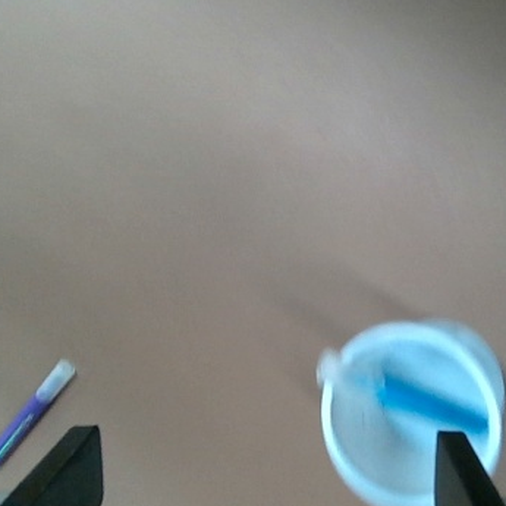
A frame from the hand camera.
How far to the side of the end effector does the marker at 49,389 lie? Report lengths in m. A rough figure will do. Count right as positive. -0.21
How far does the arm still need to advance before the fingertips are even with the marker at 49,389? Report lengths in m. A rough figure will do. 0.30
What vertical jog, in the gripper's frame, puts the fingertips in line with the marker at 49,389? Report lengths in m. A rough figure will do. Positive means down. 0.10
